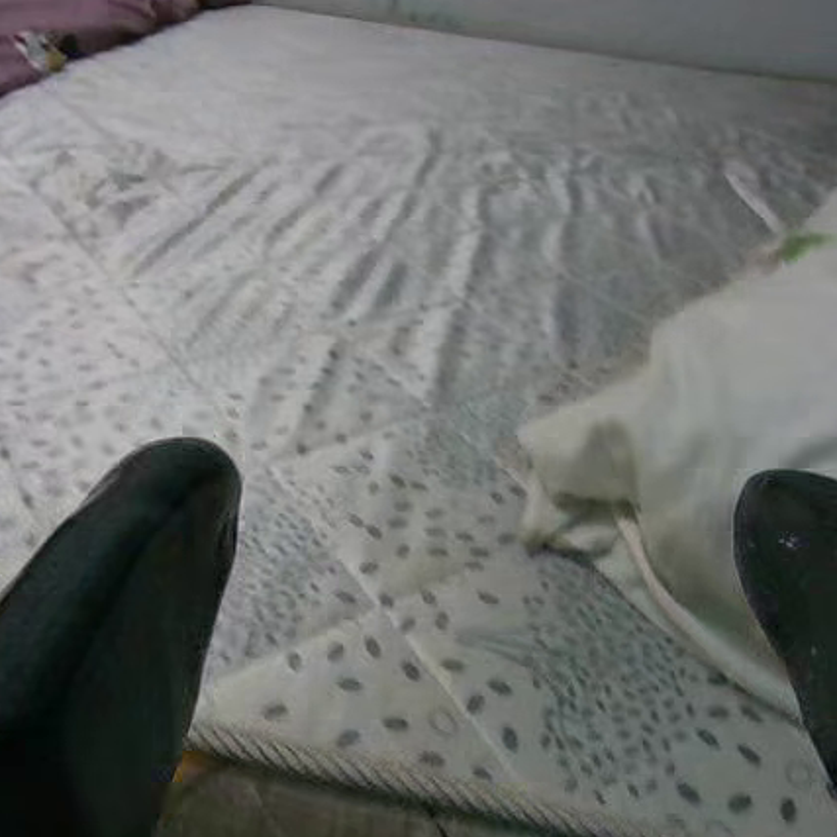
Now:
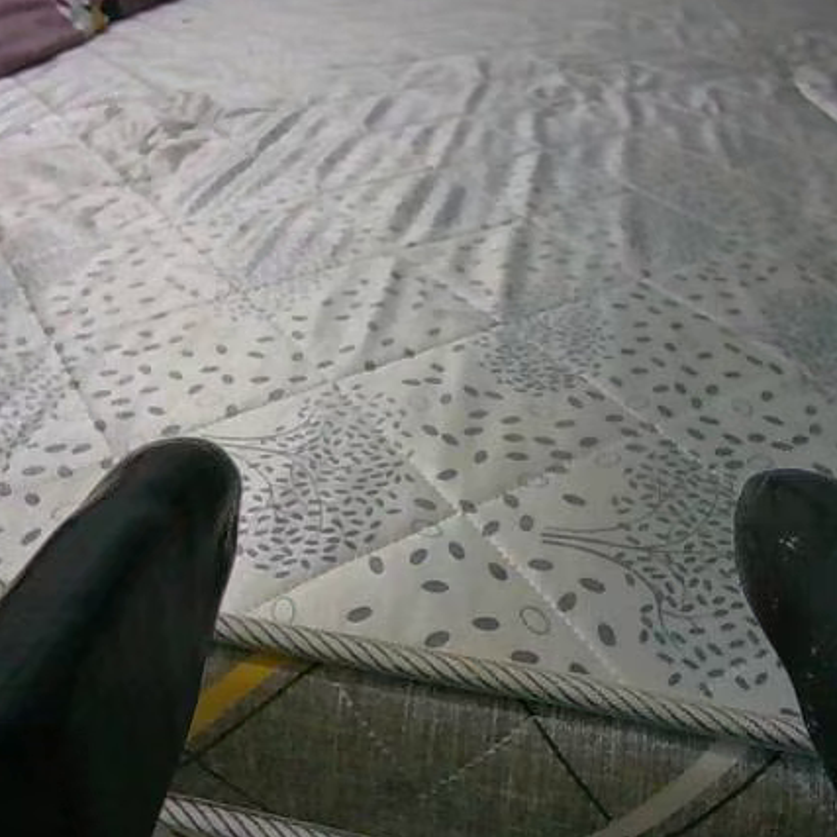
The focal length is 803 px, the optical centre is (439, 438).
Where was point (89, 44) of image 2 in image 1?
[44, 83]
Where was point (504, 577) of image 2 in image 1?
[417, 677]
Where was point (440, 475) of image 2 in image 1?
[362, 568]
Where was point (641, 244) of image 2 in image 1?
[571, 334]
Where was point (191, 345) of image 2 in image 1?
[126, 419]
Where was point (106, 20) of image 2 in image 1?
[64, 59]
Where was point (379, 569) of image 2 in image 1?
[297, 665]
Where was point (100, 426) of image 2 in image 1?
[27, 501]
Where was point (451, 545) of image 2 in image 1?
[369, 642]
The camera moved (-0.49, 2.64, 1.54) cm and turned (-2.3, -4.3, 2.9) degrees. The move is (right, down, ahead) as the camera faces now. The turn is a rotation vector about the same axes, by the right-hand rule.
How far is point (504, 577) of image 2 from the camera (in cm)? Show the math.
In image 1: (417, 677)
Lens distortion: small
With the camera's turn undone = (417, 677) rotated by (2.3, 4.3, -2.9) degrees = (488, 642)
Disparity in y = 642 - 577 = 65 px
Pixels from centre = 642 - 438 = 204 px
Depth = (focal length * move down - pixels from centre * move ahead) / disparity = (803 * 2.64 - 204 * 1.54) / 65 = (2119.92 - 314.16) / 65 = 1805.76 / 65 = 27.8 cm
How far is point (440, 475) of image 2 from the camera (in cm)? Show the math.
In image 1: (362, 568)
Lens distortion: small
With the camera's turn undone = (362, 568) rotated by (2.3, 4.3, -2.9) degrees = (429, 537)
Disparity in y = 537 - 475 = 62 px
Pixels from centre = 537 - 438 = 99 px
Depth = (focal length * move down - pixels from centre * move ahead) / disparity = (803 * 2.64 - 99 * 1.54) / 62 = (2119.92 - 152.46) / 62 = 1967.46 / 62 = 31.7 cm
